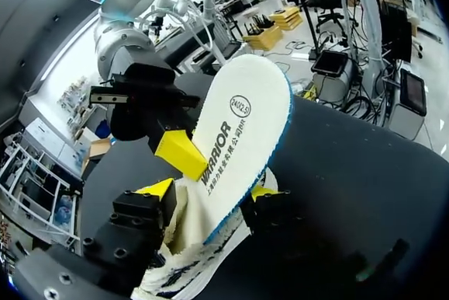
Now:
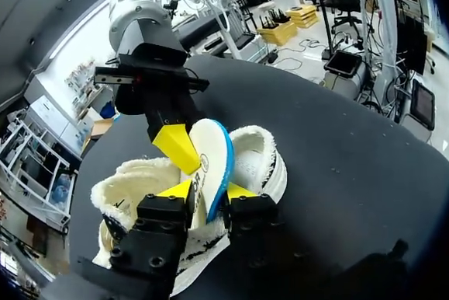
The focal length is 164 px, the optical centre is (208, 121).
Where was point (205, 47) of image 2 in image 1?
[194, 60]
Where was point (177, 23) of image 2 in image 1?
[164, 37]
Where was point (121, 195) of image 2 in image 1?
hidden
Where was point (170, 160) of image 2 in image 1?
moved
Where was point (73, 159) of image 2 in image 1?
[73, 180]
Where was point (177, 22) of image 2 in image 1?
[164, 36]
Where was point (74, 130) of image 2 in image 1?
[70, 150]
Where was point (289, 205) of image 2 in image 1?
hidden
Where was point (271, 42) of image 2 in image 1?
[257, 48]
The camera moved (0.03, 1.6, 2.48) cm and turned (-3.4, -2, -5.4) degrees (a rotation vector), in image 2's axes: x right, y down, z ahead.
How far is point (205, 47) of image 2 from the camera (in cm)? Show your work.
Match in image 1: (194, 60)
Lens distortion: too large to triangulate
Estimated depth: about 207.6 cm
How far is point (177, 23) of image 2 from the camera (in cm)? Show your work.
Match in image 1: (164, 37)
Lens distortion: too large to triangulate
Estimated depth: about 349.8 cm
